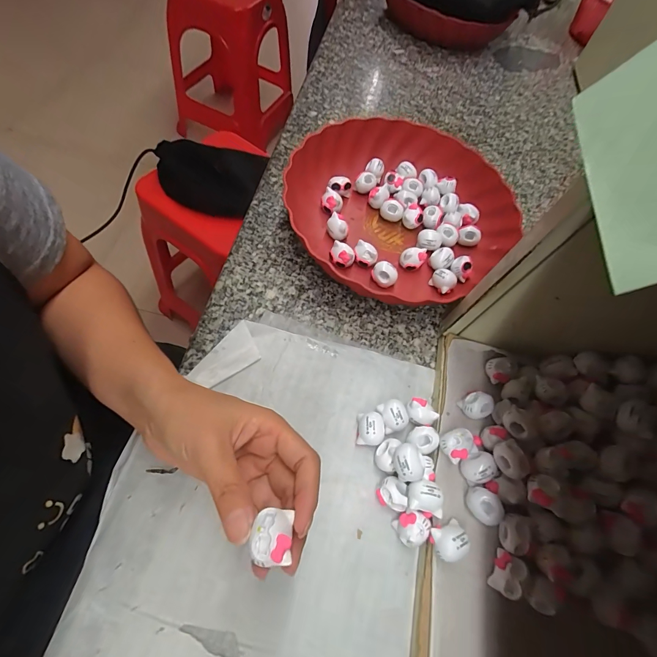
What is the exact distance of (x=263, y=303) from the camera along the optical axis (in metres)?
0.33

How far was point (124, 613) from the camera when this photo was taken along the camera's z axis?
0.21 m

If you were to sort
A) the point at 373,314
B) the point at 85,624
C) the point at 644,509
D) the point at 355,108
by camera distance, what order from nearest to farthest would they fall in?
the point at 85,624 < the point at 644,509 < the point at 373,314 < the point at 355,108

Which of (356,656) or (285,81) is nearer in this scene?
(356,656)

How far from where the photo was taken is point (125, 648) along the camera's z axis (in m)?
0.20

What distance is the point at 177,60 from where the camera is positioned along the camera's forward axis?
4.468 feet

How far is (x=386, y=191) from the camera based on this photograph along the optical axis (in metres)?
0.40

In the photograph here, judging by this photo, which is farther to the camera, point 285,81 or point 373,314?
point 285,81

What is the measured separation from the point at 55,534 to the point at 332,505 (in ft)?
0.61

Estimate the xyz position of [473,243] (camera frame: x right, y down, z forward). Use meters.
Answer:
(0.163, -0.095, 0.383)

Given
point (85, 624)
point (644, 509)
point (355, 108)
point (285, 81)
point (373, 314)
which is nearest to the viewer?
point (85, 624)

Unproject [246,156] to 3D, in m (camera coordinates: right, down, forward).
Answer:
(-0.160, -0.333, 0.664)

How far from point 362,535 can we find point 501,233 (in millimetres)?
327

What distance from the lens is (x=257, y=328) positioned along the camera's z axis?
0.31 m

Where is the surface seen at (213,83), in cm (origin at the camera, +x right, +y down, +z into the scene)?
(-57.9, -123.7, 172.6)

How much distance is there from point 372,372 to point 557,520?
0.550ft

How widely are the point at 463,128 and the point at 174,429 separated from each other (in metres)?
0.55

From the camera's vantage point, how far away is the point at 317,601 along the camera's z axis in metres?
0.23

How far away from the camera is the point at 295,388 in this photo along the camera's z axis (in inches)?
11.46

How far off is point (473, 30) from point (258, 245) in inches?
22.02

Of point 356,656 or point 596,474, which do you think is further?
point 596,474

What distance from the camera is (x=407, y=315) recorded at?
341 mm

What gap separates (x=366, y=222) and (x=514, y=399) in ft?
0.78
